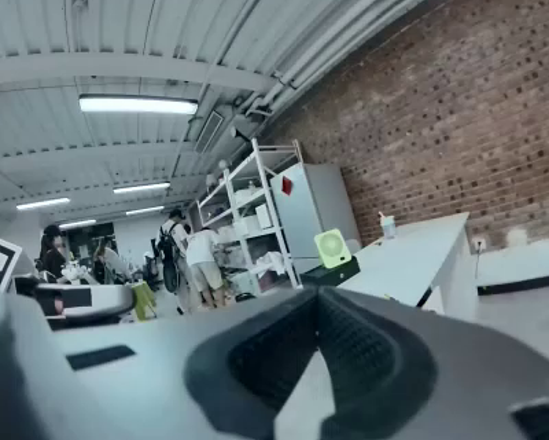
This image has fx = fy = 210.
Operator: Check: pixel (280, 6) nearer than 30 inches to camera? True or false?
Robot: False.
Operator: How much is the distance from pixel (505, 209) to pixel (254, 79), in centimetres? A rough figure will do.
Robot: 293 centimetres.
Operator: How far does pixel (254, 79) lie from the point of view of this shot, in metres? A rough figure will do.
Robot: 2.26 metres.
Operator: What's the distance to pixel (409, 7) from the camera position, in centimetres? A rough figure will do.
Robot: 99 centimetres.
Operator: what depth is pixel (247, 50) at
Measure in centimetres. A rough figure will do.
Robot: 186 centimetres.
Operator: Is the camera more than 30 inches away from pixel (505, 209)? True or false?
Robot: True.
